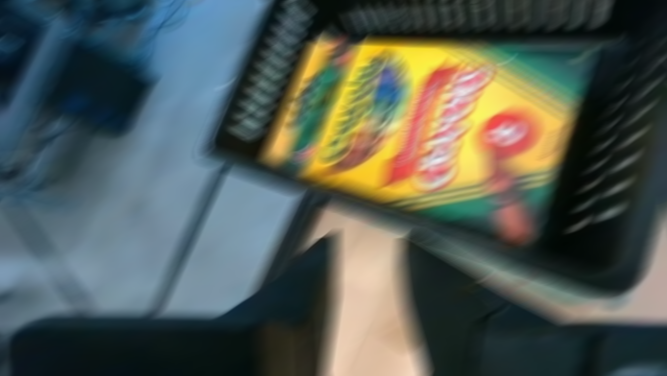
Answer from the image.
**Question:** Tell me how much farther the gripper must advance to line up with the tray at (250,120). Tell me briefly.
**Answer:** 0.069 metres or so.

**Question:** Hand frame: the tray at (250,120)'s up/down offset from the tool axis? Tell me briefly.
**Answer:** Should be 0.032 metres up.

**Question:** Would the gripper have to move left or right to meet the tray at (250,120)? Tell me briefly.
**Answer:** It's left for the tray at (250,120).

